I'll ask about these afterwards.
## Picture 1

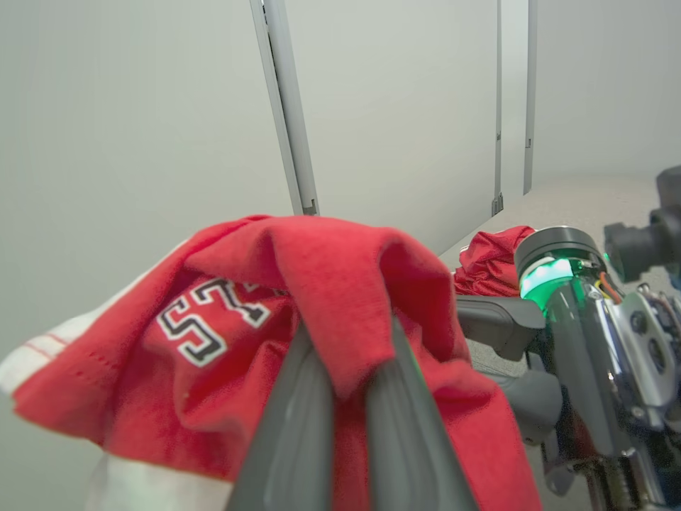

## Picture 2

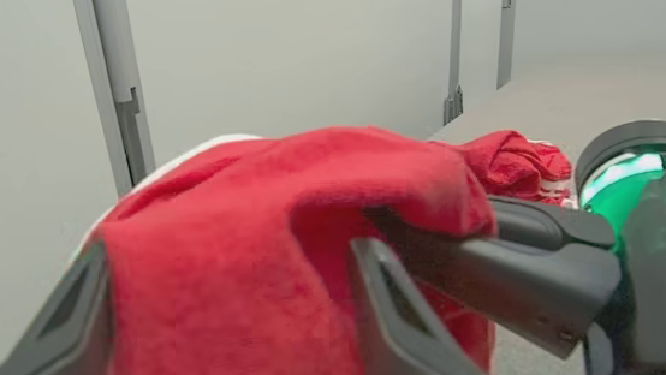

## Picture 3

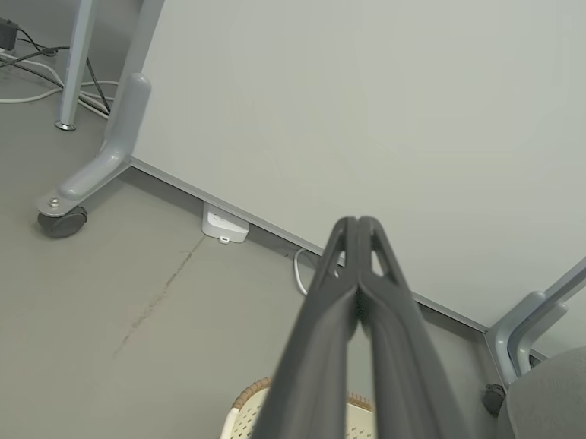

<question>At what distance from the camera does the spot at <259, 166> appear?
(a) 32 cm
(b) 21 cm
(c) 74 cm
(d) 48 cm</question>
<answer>(c)</answer>
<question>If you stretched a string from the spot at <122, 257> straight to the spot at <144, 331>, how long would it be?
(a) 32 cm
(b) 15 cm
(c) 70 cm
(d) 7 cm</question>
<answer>(b)</answer>
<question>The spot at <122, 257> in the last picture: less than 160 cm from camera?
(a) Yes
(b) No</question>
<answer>(a)</answer>
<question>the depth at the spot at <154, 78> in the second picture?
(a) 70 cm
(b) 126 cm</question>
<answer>(a)</answer>
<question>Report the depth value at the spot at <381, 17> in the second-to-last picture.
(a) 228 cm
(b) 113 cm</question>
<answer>(b)</answer>
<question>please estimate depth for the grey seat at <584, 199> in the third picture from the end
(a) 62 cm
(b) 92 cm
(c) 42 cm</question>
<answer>(b)</answer>
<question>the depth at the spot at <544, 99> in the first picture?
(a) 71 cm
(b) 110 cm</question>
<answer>(b)</answer>
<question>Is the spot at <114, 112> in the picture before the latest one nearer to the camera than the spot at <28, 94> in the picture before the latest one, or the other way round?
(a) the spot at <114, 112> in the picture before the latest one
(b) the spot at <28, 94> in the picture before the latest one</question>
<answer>(b)</answer>
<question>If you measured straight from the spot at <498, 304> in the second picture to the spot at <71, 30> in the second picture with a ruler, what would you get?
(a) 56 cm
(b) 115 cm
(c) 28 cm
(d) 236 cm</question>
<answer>(a)</answer>
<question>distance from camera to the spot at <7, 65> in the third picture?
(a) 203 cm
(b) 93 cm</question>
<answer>(b)</answer>
